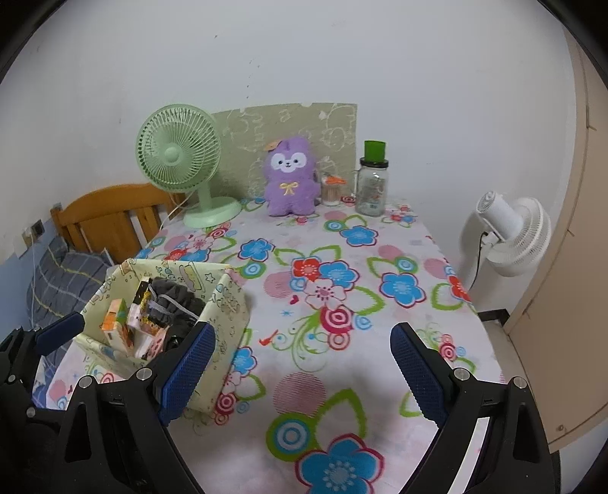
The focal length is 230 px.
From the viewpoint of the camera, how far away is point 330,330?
0.302 metres

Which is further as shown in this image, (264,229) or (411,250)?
(264,229)

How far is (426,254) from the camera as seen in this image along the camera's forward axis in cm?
42.9

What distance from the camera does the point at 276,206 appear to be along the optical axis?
57.1 centimetres

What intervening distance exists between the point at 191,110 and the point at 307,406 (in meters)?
0.550

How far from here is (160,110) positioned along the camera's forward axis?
0.355m

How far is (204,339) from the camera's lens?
0.322 feet

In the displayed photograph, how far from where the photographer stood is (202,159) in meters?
0.441

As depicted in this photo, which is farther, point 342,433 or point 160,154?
point 160,154

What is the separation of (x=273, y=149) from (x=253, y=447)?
2.061ft

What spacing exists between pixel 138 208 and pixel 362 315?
84.2 cm

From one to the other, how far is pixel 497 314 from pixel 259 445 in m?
1.484

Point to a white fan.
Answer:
(513,236)

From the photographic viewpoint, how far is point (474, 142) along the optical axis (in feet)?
1.745

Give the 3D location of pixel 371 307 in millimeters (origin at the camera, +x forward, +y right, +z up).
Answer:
(330, 102, -69)

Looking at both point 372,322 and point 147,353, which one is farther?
point 372,322

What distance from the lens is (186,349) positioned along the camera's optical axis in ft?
0.280

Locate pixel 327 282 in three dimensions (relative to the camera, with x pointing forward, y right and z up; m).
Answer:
(0.380, 0.042, -0.037)
